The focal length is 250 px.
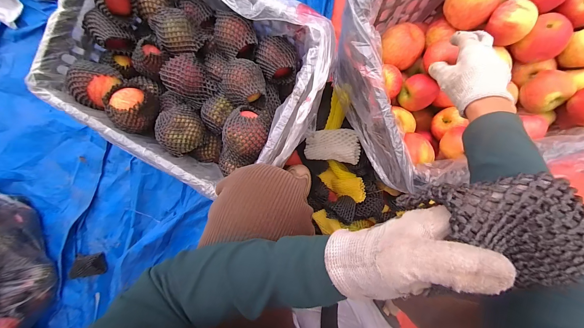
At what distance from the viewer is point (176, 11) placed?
48.5cm

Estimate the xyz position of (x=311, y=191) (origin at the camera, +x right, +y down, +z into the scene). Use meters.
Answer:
(0.055, 0.078, 0.706)

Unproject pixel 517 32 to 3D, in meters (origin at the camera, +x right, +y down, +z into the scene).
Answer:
(0.363, -0.212, 0.403)

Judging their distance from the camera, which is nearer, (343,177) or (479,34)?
(479,34)

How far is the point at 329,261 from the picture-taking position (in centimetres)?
19.5

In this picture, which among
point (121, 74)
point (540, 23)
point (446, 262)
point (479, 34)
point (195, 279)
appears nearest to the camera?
point (446, 262)

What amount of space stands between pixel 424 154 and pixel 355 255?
0.352 m

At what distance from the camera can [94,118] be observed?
477 millimetres

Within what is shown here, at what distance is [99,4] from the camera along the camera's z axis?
18.54 inches

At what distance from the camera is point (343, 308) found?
553 millimetres

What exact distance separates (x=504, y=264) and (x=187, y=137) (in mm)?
475

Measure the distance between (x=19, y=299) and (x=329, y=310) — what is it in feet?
3.280

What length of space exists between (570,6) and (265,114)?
21.63 inches

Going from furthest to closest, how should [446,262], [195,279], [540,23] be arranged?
[540,23] → [195,279] → [446,262]

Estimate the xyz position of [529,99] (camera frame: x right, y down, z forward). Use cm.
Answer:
(42.1, -11.5, 44.4)

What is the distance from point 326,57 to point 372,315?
0.575m

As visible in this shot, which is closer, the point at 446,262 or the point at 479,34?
the point at 446,262

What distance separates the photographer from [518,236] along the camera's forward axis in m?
0.166

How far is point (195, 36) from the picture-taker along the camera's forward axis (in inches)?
19.38

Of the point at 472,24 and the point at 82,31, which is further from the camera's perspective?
the point at 82,31

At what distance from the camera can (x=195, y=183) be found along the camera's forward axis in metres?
0.454

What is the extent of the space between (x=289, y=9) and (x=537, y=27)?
16.24 inches

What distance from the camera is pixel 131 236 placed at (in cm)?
77.2
